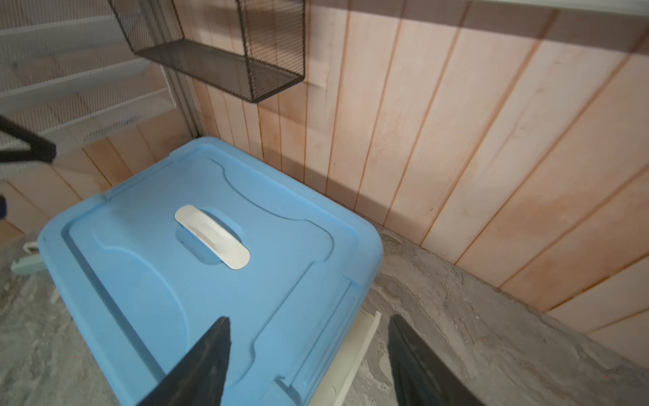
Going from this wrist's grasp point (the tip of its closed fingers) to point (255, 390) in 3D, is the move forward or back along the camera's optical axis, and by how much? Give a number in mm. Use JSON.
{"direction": "forward", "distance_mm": 69}

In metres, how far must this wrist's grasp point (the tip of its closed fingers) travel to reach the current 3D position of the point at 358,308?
0.130

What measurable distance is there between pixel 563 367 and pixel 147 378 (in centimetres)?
51.0

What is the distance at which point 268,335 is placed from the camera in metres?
0.188

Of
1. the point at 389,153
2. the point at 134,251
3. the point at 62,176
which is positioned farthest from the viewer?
the point at 62,176

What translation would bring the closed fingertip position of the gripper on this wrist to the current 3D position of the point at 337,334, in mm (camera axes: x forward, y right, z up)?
(94, 25, -56)

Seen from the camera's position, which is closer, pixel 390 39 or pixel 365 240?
pixel 365 240

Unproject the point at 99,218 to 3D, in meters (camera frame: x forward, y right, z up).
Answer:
(0.269, -0.247, -0.021)

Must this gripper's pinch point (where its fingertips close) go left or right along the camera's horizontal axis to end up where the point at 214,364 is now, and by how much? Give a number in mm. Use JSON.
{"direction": "left", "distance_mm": 31}

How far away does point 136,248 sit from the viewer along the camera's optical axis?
23.9 centimetres

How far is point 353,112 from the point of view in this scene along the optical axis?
39.0cm

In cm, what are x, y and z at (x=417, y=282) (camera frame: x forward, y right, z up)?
(40.0, 19.4, -13.8)

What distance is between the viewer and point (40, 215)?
533mm

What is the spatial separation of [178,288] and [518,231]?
0.444 metres

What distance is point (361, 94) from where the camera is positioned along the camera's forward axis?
0.365m

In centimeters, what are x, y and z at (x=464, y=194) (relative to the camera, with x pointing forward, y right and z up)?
(34.8, 24.1, 0.7)

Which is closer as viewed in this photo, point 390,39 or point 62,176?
point 390,39

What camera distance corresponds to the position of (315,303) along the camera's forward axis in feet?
0.673

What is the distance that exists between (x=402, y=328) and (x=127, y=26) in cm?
58.6

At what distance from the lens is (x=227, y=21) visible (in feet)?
1.467

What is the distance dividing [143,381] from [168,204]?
0.571 feet

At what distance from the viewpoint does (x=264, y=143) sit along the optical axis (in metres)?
0.583

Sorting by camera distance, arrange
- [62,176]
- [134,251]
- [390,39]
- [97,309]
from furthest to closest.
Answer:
[62,176] → [390,39] → [134,251] → [97,309]

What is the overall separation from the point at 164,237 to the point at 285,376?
0.182 m

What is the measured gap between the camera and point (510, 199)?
1.032 ft

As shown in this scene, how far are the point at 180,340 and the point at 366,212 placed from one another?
1.286ft
